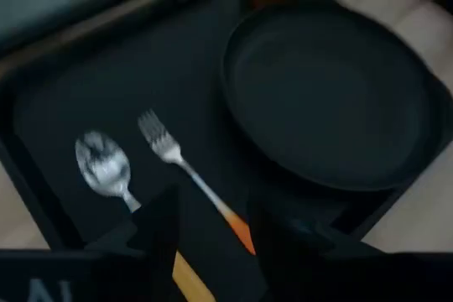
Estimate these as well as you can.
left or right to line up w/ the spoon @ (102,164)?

left

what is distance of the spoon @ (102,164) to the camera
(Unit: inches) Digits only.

10.0

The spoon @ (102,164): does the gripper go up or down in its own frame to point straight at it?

down

